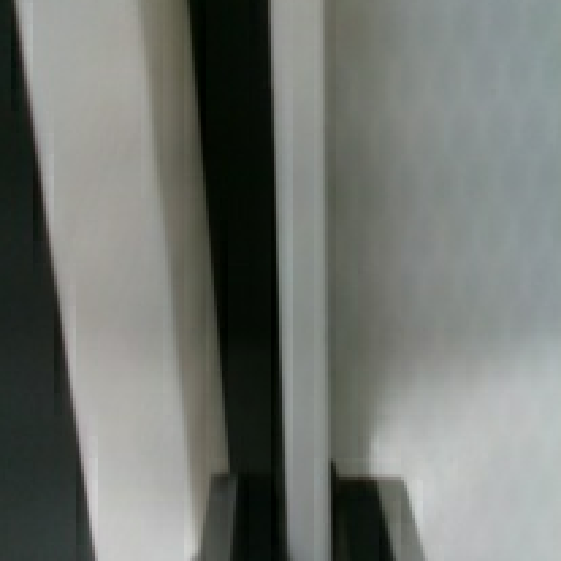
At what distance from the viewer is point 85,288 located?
0.257ft

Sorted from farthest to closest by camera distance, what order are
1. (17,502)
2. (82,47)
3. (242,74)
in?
(17,502), (242,74), (82,47)

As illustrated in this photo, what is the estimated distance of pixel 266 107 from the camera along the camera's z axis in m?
0.098

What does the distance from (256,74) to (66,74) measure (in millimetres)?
40

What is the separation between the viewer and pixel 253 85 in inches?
3.82

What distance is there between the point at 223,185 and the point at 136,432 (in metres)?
0.037

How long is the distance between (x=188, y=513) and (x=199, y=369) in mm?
16

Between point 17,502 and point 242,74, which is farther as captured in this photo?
point 17,502

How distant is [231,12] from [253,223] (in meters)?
0.027

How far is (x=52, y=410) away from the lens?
0.375 ft

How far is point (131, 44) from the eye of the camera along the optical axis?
0.071 metres

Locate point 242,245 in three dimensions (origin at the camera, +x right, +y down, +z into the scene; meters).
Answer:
(-0.009, -0.005, 0.102)

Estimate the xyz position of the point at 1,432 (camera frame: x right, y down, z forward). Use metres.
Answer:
(-0.076, 0.023, 0.117)

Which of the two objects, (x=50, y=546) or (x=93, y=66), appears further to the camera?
(x=50, y=546)

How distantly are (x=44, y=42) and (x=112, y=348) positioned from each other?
0.032 metres

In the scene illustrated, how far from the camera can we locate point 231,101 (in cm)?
9.8

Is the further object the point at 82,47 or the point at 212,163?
the point at 212,163

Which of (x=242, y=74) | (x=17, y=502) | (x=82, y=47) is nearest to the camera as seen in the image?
(x=82, y=47)

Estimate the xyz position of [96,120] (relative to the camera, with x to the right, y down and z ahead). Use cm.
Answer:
(-3.2, -1.5, 7.4)

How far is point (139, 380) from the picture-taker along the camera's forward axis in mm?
81

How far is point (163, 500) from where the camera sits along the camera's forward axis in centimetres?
8.5

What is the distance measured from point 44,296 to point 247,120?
59mm

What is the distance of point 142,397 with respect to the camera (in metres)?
0.081
